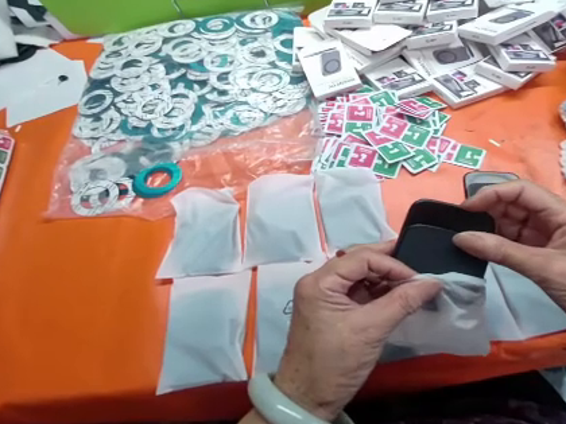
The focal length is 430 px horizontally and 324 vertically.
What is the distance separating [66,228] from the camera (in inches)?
20.94

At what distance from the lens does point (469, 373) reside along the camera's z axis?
16.21 inches

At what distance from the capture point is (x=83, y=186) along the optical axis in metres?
0.556

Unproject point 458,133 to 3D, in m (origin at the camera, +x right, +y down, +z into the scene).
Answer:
(0.208, -0.118, 0.481)

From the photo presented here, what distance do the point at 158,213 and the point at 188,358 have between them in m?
0.187

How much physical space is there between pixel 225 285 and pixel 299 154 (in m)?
0.189

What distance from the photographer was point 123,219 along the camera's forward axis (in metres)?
0.524

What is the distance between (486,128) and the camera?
0.475 metres

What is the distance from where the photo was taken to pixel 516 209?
0.939 feet

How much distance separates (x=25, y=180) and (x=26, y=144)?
80mm

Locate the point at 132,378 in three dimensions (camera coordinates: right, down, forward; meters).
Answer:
(-0.120, 0.170, 0.443)

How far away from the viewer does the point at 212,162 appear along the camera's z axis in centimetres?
53.1

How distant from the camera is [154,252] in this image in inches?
19.54

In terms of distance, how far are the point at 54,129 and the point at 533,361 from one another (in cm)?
65.2

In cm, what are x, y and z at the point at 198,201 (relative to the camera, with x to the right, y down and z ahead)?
(-8.9, -1.8, 49.0)

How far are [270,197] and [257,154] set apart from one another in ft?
0.280

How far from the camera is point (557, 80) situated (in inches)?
19.31
